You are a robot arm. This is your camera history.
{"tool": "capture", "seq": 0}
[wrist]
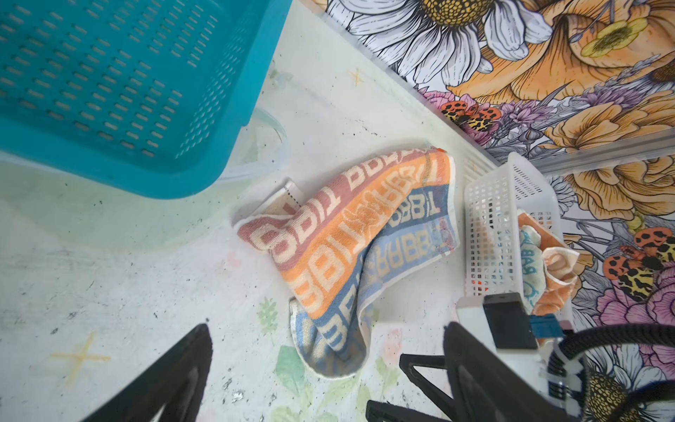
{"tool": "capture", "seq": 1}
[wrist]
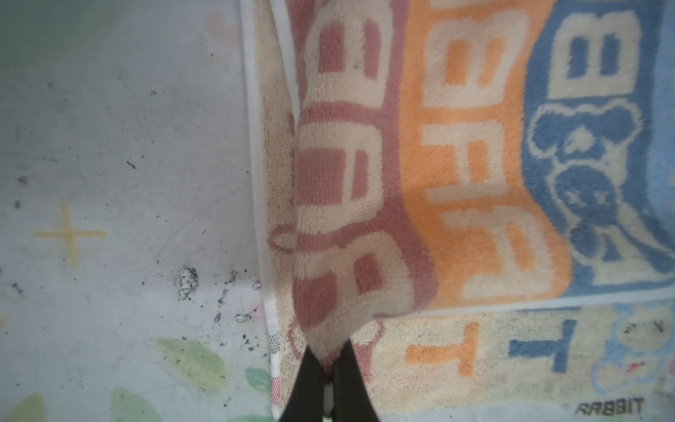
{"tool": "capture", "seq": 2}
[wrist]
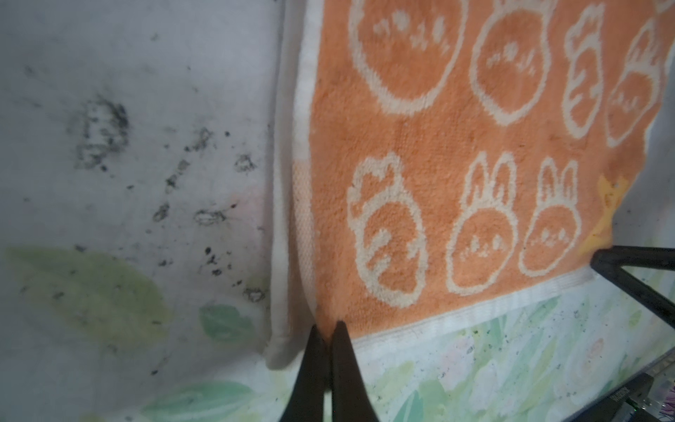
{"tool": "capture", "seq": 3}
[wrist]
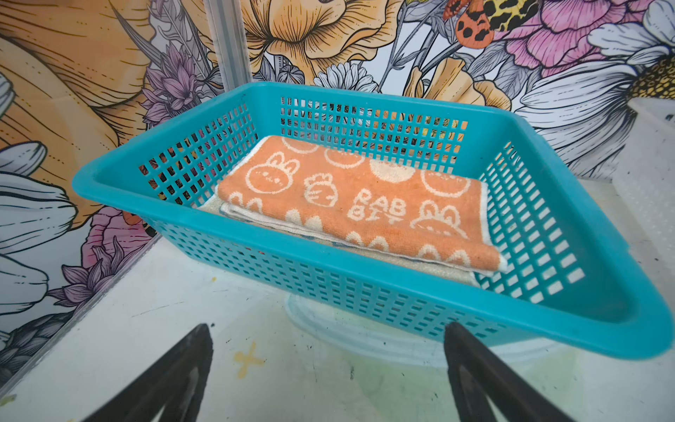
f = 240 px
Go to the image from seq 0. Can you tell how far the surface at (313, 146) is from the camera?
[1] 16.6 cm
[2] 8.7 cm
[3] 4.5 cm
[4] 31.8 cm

[4] 31.8 cm

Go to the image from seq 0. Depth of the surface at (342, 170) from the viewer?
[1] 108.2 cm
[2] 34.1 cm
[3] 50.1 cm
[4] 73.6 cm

[2] 34.1 cm

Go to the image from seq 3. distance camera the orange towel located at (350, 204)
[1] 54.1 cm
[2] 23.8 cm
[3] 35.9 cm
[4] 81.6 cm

[2] 23.8 cm

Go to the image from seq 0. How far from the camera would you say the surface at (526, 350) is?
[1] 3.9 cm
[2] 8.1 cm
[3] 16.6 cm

[3] 16.6 cm

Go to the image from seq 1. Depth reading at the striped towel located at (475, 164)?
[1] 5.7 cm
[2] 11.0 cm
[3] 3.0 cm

[2] 11.0 cm

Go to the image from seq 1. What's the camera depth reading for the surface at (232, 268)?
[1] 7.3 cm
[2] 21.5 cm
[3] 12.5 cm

[3] 12.5 cm

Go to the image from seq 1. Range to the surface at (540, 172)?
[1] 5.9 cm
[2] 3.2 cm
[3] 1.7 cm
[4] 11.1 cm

[4] 11.1 cm

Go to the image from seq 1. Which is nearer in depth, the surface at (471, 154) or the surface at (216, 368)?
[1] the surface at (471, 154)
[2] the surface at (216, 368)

[1] the surface at (471, 154)

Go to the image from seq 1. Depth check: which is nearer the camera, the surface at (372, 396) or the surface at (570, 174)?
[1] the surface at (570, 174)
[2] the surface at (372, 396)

[1] the surface at (570, 174)

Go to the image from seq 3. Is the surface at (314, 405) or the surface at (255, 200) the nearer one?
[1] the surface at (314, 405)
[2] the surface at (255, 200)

[1] the surface at (314, 405)

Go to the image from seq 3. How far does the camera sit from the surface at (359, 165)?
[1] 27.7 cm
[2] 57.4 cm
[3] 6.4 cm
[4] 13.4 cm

[1] 27.7 cm

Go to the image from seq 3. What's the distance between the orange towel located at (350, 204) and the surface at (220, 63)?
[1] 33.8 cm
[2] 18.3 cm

[1] 33.8 cm

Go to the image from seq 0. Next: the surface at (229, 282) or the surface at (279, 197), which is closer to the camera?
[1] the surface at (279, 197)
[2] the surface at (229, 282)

[2] the surface at (229, 282)

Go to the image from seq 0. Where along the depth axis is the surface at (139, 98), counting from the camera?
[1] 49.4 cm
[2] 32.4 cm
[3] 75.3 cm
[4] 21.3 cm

[4] 21.3 cm

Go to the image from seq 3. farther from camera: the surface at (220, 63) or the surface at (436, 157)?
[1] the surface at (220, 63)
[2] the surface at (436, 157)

[1] the surface at (220, 63)

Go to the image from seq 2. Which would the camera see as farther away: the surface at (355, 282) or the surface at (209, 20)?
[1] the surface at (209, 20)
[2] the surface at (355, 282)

[2] the surface at (355, 282)

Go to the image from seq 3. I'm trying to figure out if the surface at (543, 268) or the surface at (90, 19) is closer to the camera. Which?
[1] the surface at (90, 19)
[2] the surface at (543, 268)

[2] the surface at (543, 268)

